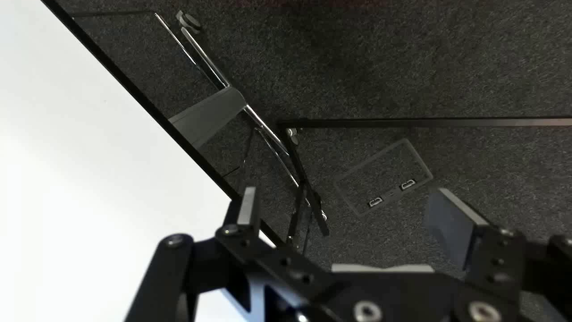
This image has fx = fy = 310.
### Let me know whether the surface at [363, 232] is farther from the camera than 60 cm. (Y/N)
Y

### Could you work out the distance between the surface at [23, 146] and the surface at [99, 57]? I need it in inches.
The real-world distance between the surface at [23, 146] and the surface at [99, 57] is approximately 9.1 in.

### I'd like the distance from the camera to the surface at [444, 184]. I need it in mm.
The estimated depth of the surface at [444, 184] from the camera is 1221 mm.

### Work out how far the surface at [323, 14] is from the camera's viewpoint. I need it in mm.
The z-distance from the camera to the surface at [323, 14] is 1040 mm.

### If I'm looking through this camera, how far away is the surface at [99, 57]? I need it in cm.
From the lens, the surface at [99, 57] is about 44.4 cm away.

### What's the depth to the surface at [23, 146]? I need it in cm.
The depth of the surface at [23, 146] is 52.3 cm.

